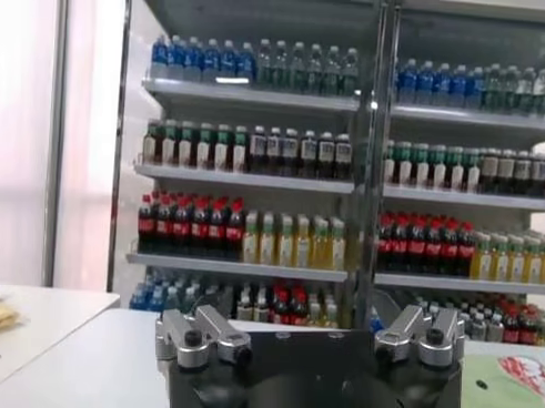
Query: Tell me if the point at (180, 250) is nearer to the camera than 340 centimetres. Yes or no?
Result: Yes
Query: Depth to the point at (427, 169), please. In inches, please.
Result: About 60.3 inches.
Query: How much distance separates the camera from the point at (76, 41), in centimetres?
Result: Estimated at 214.8 centimetres.
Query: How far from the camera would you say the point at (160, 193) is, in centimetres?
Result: Roughly 156.0 centimetres.
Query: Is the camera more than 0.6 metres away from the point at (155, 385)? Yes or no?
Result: No
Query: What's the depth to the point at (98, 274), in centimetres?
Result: Roughly 224.2 centimetres.
